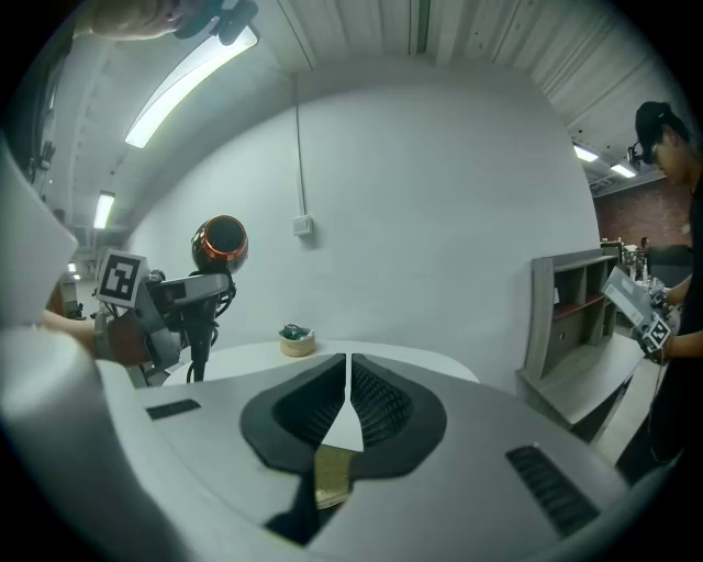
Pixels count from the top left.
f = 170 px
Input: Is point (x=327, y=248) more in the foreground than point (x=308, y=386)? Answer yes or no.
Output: No.
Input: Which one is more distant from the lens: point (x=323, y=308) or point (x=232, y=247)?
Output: point (x=323, y=308)
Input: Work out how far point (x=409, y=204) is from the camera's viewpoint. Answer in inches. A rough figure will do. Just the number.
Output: 27
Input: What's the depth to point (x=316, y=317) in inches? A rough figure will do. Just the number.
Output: 32
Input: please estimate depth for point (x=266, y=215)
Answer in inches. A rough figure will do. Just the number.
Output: 33
